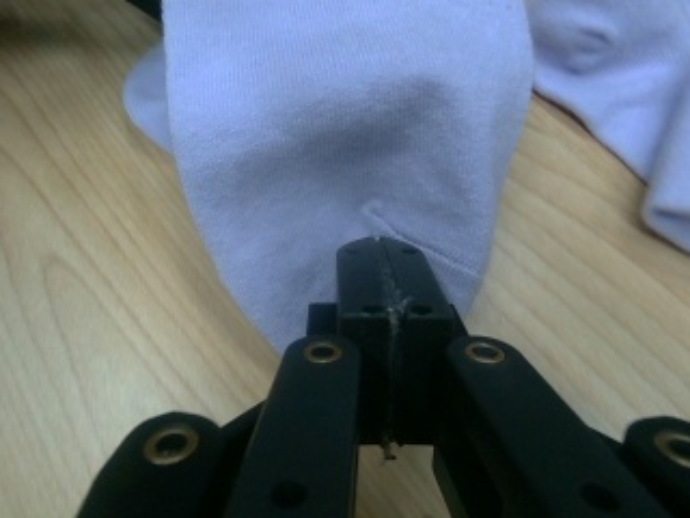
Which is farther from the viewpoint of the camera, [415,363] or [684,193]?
[684,193]

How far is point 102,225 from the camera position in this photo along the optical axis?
0.12 m

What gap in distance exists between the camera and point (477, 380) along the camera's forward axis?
6.5 cm

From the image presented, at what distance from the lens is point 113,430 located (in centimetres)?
10.1

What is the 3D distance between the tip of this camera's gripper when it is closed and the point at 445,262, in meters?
0.03

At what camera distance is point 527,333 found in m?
0.11

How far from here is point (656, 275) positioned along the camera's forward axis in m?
0.12

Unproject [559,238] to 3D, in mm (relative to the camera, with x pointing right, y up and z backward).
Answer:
(55, 5, -123)

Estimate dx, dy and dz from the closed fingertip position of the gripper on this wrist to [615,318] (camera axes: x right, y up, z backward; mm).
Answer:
(60, -8, -2)

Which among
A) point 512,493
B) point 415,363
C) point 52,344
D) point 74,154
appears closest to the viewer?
point 512,493

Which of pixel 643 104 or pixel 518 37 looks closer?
pixel 518 37

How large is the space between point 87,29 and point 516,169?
5.59 inches

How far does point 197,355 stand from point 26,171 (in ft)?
0.24

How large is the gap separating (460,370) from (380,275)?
2.3 cm

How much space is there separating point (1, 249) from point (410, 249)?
0.343 ft

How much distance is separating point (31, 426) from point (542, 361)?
116 mm

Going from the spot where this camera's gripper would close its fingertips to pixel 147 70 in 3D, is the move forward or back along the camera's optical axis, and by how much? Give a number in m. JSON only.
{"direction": "forward", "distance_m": 0.026}

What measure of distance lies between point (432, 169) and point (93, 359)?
0.09 meters

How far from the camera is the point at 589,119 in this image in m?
0.14

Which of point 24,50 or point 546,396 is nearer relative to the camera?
point 546,396

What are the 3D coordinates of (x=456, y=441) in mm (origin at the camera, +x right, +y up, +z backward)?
(17, -27, -70)

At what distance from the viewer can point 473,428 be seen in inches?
2.43

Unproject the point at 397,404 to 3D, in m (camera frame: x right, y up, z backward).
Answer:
(0.009, -0.024, -0.077)

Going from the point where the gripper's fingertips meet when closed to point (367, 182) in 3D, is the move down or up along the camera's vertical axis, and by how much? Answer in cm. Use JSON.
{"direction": "up", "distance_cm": 2.2}

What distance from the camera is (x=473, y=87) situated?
8.6cm

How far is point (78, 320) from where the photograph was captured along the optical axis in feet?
0.36

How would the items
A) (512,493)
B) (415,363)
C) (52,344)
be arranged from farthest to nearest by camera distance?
(52,344), (415,363), (512,493)
